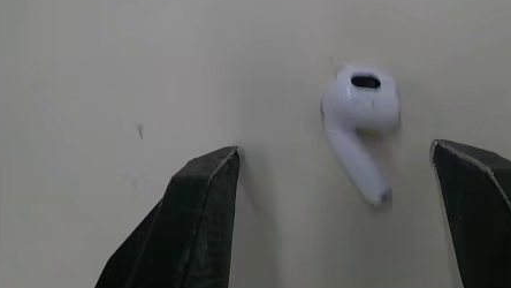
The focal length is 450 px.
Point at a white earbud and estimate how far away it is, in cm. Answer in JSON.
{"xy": [360, 100], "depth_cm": 9.8}
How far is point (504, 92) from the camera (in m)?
0.101
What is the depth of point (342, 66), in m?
0.103
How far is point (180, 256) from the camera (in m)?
0.064
